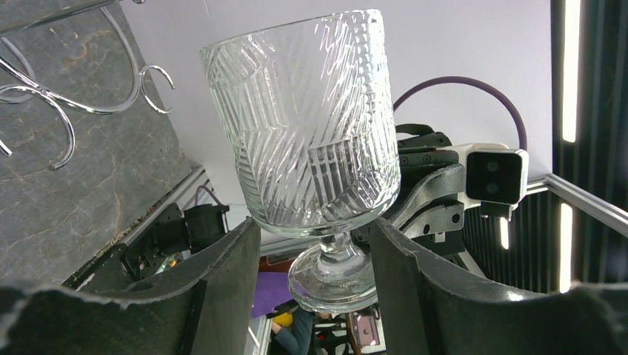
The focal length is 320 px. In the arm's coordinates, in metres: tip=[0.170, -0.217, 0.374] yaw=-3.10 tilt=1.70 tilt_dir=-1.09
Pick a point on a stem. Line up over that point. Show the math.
Stem: at (339, 248)
Going straight down, the gripper lands: left of the image
Error right in the image ≈ 0.019 m
Error up in the image ≈ -0.001 m
Image right, in the arm's axes = (cos(yaw), sin(yaw)) = (cos(-3.10), sin(-3.10)) = (-0.999, -0.042)
Image up, in the arm's axes = (-sin(yaw), cos(yaw)) = (0.042, -0.999)
Move = error right × image right + error up × image up = 0.019 × (-0.999, -0.042) + (-0.001) × (0.042, -0.999) = (-0.019, 0.000) m
Target = tip + move = (0.170, -0.217) + (-0.019, 0.000) = (0.151, -0.217) m
Distance to move = √((-0.019)² + 0.000²) = 0.019 m
Already lined up (within 0.02 m)? 0.019 < 0.02, so yes
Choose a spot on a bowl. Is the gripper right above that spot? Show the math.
Bowl: at (311, 126)
Going straight down, the gripper lands: left of the image
Error right in the image ≈ -0.050 m (measured parallel to the ground, though from here the point appears right of the landing spot)
Error up in the image ≈ -0.030 m
Image right, in the arm's axes = (cos(yaw), sin(yaw)) = (cos(-3.10), sin(-3.10)) = (-0.999, -0.042)
Image up, in the arm's axes = (-sin(yaw), cos(yaw)) = (0.042, -0.999)
Move = error right × image right + error up × image up = -0.050 × (-0.999, -0.042) + (-0.030) × (0.042, -0.999) = (0.049, 0.032) m
Target = tip + move = (0.170, -0.217) + (0.049, 0.032) = (0.219, -0.185) m
Distance to move = √(0.049² + 0.032²) = 0.059 m
Lined up (within 0.02 m)? 0.059 ≥ 0.02, so no
